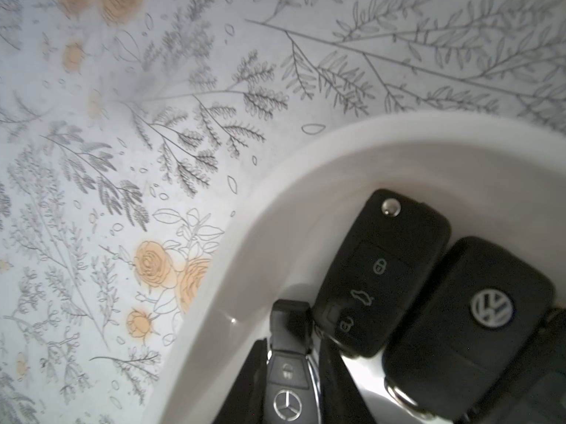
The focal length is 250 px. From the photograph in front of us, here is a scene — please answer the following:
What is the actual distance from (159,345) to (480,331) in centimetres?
17.0

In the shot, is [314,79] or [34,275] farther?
[34,275]

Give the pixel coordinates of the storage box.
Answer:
(325, 158)

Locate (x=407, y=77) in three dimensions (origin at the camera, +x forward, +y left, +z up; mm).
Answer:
(106, -54, 55)

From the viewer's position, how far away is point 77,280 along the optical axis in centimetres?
18.3

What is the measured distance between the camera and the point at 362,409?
2.46 inches

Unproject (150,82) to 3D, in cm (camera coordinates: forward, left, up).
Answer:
(15.4, 8.0, 7.3)

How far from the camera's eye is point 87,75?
171mm

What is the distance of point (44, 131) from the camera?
0.189m

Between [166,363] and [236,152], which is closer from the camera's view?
[236,152]

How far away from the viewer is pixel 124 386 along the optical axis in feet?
0.563

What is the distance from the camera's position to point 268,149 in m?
0.130

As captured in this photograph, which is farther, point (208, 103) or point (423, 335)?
point (208, 103)

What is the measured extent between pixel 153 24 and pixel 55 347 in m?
0.225

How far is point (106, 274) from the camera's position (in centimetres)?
17.3

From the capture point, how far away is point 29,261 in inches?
7.89

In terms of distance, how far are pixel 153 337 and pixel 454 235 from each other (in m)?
0.176

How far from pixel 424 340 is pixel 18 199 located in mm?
287

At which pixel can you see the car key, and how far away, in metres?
(288,389), 0.104 metres
